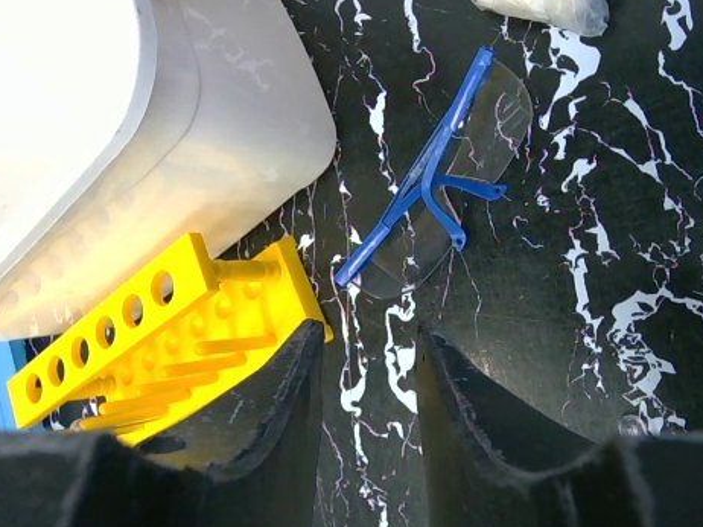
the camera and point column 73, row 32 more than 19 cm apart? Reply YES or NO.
YES

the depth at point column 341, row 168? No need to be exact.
That's 40 cm.

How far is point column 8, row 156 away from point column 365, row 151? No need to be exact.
That's roughly 34 cm.

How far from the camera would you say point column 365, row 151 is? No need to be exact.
Approximately 39 cm.

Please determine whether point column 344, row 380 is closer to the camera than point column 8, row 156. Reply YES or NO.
YES

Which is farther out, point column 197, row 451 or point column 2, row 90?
Point column 2, row 90 lies farther out.

